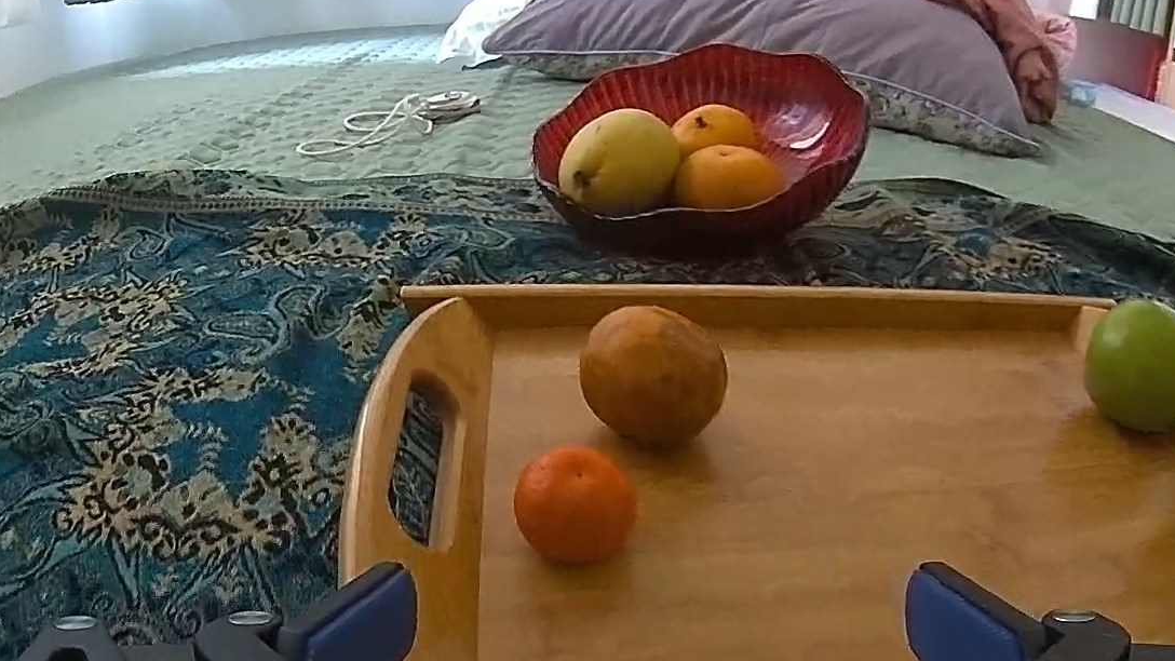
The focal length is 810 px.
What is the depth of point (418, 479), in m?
0.268
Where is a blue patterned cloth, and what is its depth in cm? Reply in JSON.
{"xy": [97, 402], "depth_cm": 29.1}
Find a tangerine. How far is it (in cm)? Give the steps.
Position in the image: (577, 504)
Edges: (513, 506), (637, 506)
Size in the image = 637 - 513 = 124 px
Actual size ~ 3.6 cm
Depth = focal length * actual size / size in the image = 810 * 3.6 / 124 = 23.5 cm
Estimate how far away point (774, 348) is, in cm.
36.2
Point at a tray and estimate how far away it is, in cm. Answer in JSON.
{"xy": [883, 431], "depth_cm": 31.0}
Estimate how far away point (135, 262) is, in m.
0.420
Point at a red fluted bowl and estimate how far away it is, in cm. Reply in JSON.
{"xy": [811, 119], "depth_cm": 52.4}
